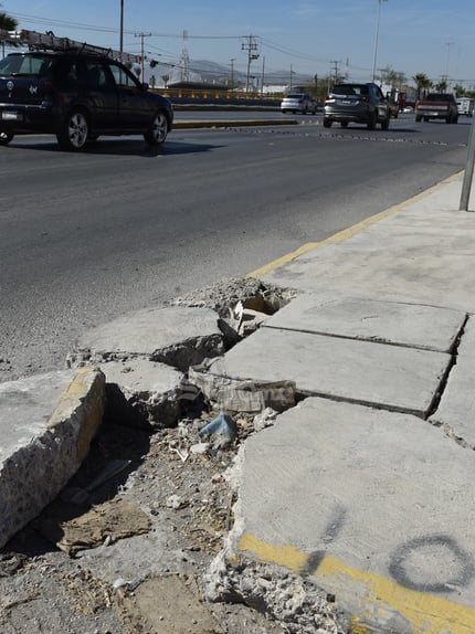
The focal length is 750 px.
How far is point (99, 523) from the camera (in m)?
2.342
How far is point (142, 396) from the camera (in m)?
2.959
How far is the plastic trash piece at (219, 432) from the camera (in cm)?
285.1
